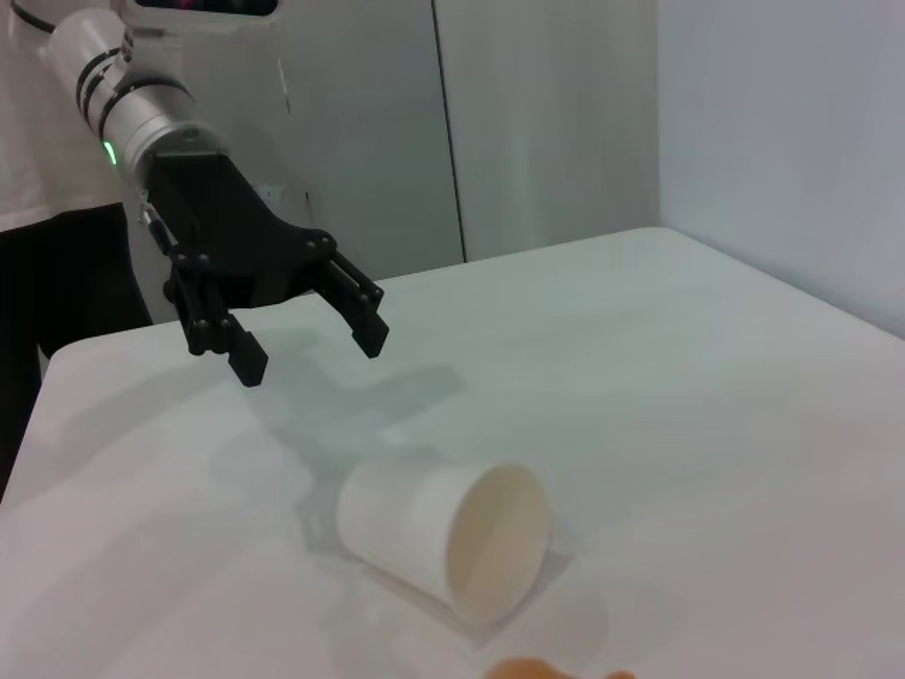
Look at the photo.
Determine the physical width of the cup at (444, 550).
6 centimeters.
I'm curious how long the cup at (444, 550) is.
10 centimeters.
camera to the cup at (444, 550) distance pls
39 centimeters.
